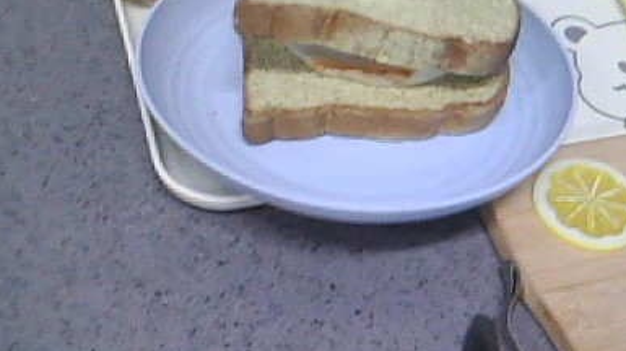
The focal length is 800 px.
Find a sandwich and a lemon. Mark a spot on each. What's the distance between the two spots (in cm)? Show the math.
Sandwich: at (378, 36), depth ≈ 37.1 cm
Lemon: at (591, 205), depth ≈ 39.7 cm
Difference in the image plane ≈ 13.1 cm
Depth difference = 39.7 − 37.1 = 2.6 cm
Total distance = √(difference in the image plane² + depth difference²) = √(13.1² + 2.6²) = 13.4 cm
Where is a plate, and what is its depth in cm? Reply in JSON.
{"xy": [330, 177], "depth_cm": 38.4}
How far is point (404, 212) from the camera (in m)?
0.337
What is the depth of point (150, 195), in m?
0.388
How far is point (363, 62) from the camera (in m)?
0.394
